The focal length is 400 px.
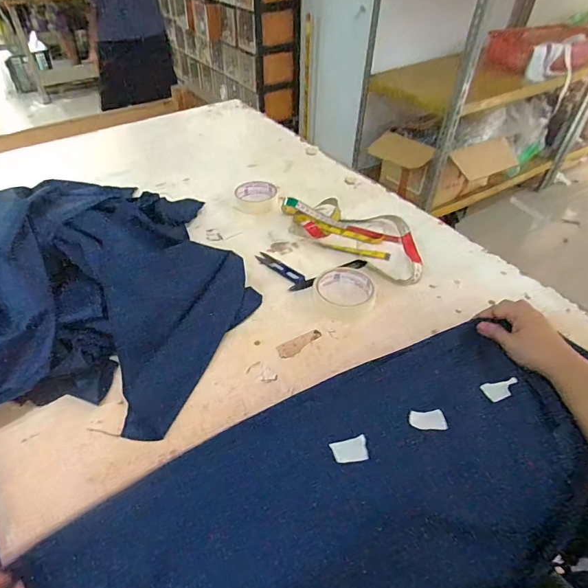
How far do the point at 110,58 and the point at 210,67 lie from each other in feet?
3.282

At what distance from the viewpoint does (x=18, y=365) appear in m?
0.421

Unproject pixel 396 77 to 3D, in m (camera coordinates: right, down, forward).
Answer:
(0.414, -0.882, 1.756)

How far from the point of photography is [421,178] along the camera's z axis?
182.0 centimetres

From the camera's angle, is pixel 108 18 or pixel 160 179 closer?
pixel 160 179

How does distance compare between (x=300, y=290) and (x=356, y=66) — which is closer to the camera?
(x=300, y=290)

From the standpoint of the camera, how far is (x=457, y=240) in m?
0.699

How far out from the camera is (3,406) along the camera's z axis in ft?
1.478

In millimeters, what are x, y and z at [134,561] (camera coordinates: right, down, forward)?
(-155, 260, 361)

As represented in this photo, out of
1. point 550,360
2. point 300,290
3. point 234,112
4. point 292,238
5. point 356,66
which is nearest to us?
point 550,360

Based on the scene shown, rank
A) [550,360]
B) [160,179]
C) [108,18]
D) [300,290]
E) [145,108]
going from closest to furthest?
[550,360] < [300,290] < [160,179] < [145,108] < [108,18]

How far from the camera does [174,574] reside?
1.206 feet

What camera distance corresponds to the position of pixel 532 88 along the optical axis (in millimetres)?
1897

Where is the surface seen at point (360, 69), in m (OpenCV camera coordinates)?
(0.287, -0.988, 1.882)

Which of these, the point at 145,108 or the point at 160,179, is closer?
the point at 160,179

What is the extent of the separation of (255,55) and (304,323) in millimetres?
2104

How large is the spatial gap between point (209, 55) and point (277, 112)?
20.15 inches

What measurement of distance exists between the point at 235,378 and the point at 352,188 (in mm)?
533

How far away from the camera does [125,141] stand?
3.438 ft

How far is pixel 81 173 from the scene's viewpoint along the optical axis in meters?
0.873

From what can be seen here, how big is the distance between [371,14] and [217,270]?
5.449 ft

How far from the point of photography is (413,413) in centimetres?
42.0

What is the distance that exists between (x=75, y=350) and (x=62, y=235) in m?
0.145
